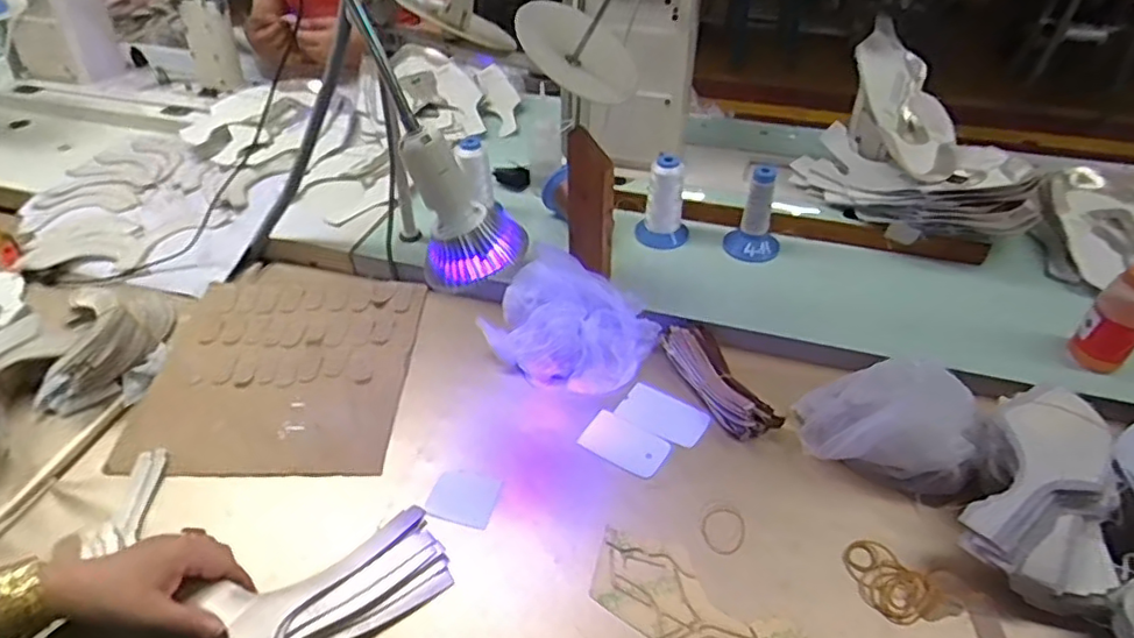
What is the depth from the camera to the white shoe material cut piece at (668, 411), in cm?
70.2
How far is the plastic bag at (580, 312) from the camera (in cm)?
75.2
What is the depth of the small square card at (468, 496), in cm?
63.3
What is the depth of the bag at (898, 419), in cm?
61.3
